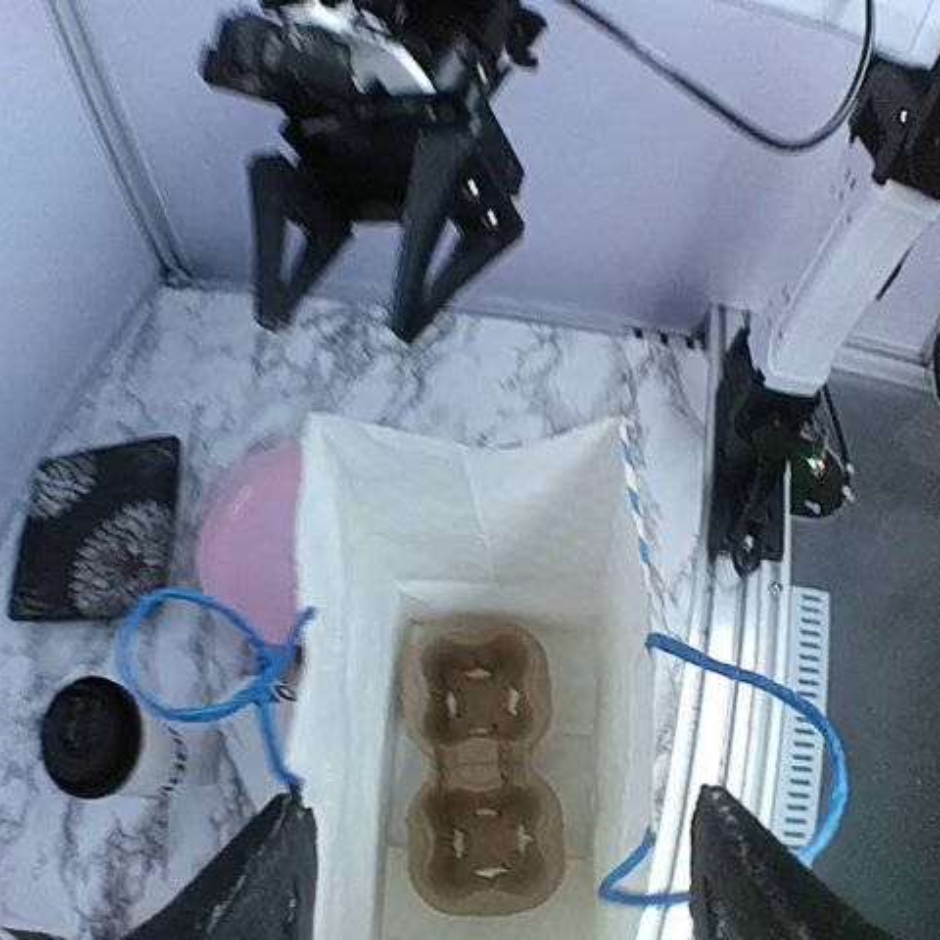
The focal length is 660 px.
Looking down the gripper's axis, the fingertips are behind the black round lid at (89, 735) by 20 cm.
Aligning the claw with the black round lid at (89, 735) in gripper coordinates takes 28 cm left and 22 cm down.
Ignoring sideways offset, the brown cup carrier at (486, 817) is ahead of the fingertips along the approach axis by 24 cm.
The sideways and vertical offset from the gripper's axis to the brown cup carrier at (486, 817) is 1 cm left and 32 cm down.
